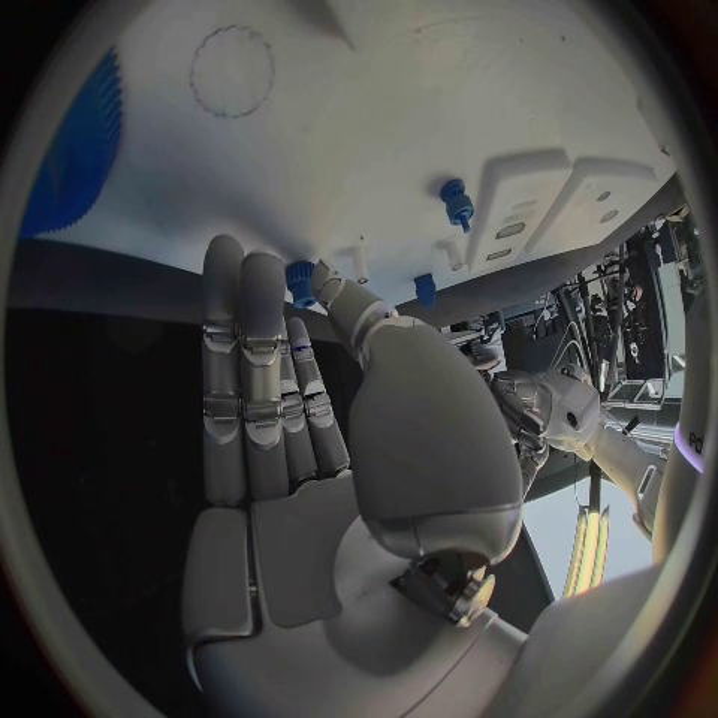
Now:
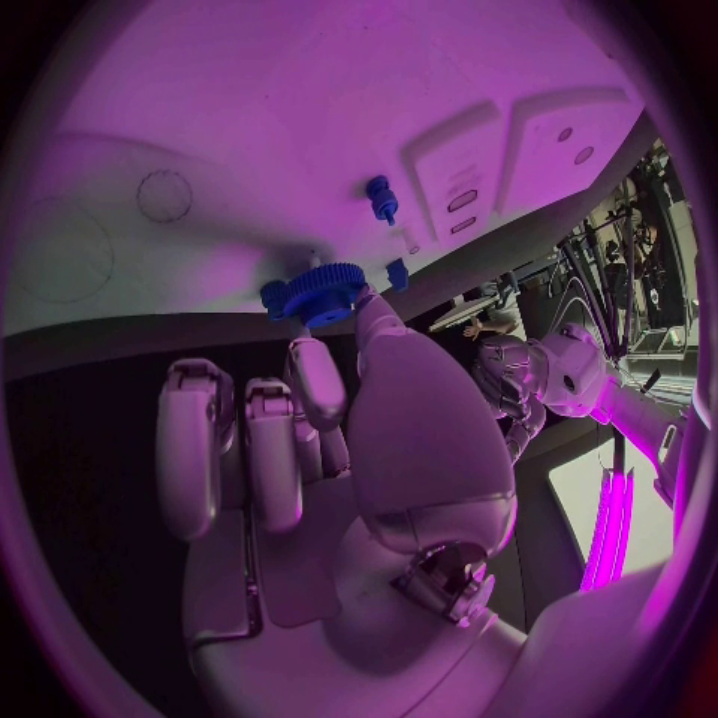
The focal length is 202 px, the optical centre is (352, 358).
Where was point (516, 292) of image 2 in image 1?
[502, 330]
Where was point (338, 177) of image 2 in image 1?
[428, 162]
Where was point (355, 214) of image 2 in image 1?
[419, 211]
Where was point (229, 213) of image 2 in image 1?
[302, 144]
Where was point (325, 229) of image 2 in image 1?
[385, 217]
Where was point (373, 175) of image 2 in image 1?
[454, 177]
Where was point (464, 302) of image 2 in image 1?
[451, 333]
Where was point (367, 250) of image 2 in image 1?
[408, 256]
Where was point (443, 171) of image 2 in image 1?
[512, 197]
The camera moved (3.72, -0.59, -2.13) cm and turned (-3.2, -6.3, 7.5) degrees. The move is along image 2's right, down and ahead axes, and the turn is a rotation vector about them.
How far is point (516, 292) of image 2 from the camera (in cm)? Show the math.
Match in image 1: (502, 330)
Lens distortion: too large to triangulate
Estimated depth ≈ 104.2 cm
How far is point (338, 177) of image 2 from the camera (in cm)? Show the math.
Match in image 1: (428, 162)
Lens distortion: too large to triangulate
Estimated depth ≈ 8.2 cm
